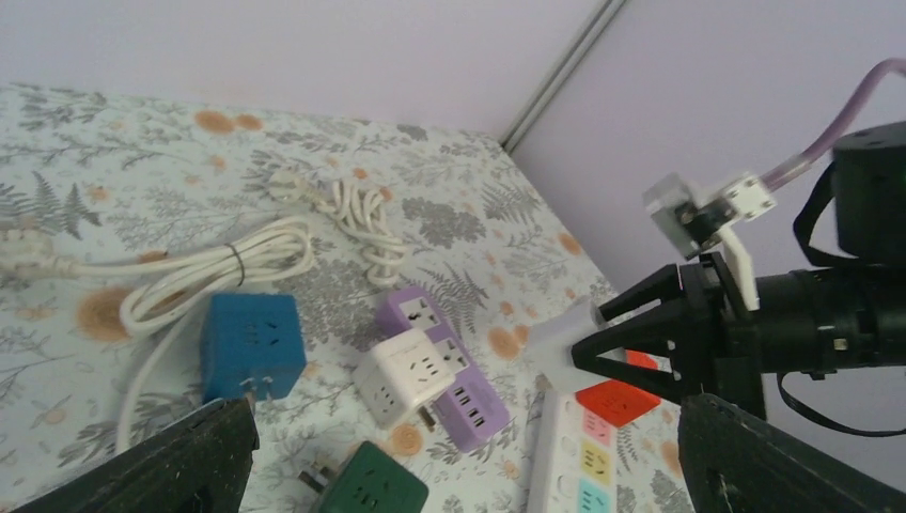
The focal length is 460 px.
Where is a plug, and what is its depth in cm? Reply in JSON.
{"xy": [253, 346], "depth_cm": 31.0}
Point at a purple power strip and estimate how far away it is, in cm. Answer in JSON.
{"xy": [470, 408], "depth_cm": 40.6}
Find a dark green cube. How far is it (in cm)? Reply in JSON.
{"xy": [375, 486], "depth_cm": 29.4}
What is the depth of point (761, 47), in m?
0.615
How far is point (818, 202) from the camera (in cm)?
26.0
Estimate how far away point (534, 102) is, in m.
0.851
